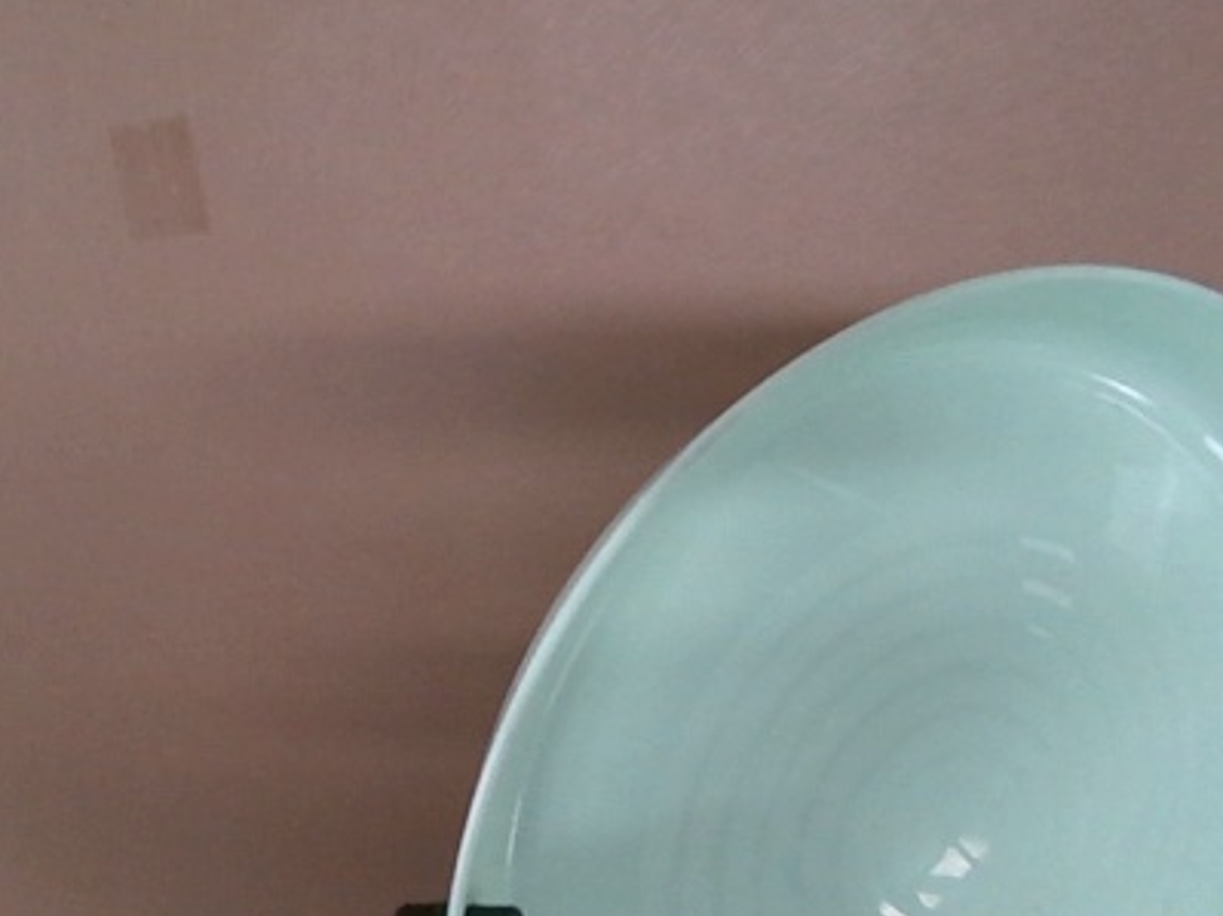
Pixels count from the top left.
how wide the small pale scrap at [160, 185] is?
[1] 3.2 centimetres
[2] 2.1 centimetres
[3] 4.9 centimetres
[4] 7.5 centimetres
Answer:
2
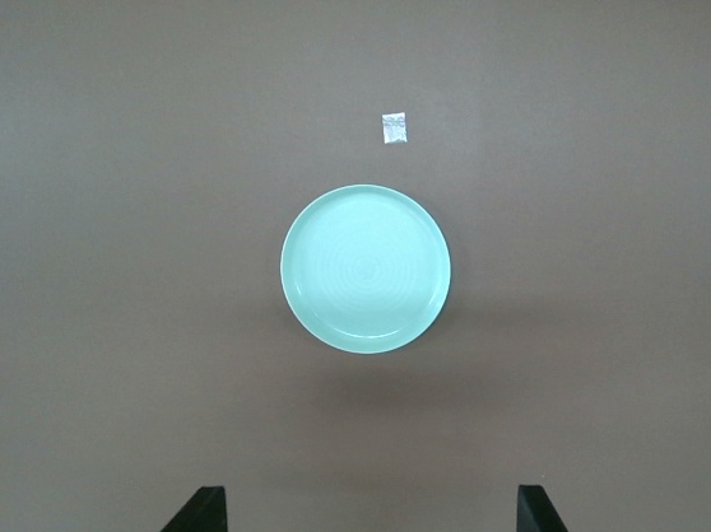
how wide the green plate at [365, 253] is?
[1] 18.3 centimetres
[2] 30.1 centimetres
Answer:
1
